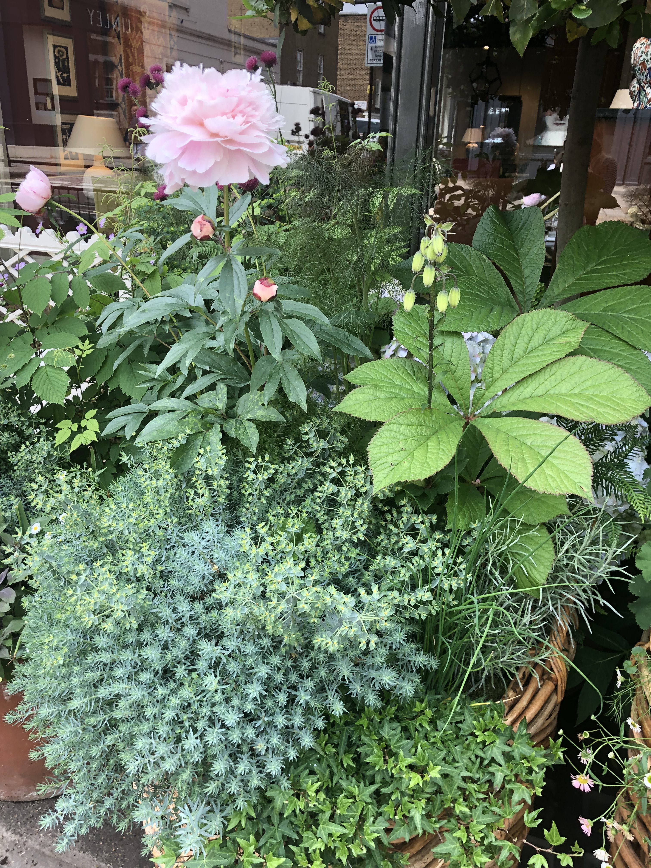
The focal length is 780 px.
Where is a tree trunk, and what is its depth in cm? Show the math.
Position in the image: (579, 137)
Opposite edges: (560, 252), (591, 31)
Span in the image = sqrt((591 - 560)^2 + (252 - 31)^2) = 223 px
Actual span ≈ 50.0 cm
Depth = focal length * actual span / span in the image = 780 * 50.0 / 223 = 174.9 cm
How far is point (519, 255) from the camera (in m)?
1.648
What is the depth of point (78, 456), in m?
1.977
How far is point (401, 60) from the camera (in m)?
2.280
